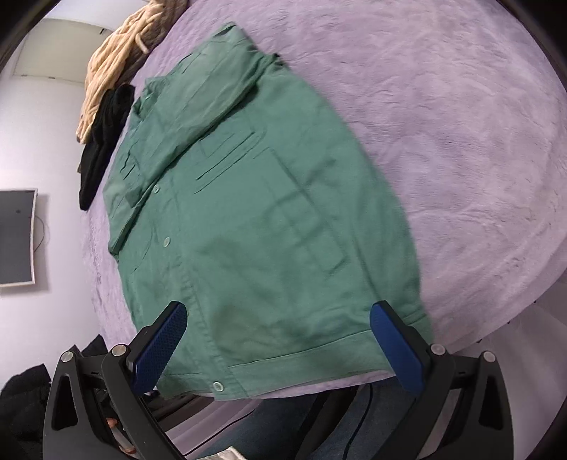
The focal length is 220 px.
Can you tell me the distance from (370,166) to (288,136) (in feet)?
0.286

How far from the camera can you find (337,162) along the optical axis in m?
0.160

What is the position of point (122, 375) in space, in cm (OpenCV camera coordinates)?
(-5.3, 4.6, 4.9)

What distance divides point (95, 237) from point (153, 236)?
1.526 ft

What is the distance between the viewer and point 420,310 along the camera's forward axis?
12.8cm

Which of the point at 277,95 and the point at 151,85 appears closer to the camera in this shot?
the point at 277,95

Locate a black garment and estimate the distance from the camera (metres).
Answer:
(103, 145), 0.443 metres

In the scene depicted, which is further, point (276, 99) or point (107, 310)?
point (107, 310)

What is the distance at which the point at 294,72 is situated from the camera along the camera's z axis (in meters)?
0.196

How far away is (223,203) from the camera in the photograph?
0.744 ft

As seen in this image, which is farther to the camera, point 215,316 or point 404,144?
point 215,316

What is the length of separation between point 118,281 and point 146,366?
1.665 feet

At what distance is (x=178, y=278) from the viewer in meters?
0.259

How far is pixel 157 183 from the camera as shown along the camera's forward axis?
1.068ft

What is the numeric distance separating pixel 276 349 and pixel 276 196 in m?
0.143

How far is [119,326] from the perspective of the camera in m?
0.459

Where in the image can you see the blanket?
[461, 149]

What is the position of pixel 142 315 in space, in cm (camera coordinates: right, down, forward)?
(-24.8, 13.5, 32.7)

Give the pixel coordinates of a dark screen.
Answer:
[16,237]

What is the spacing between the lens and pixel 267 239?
0.187 m
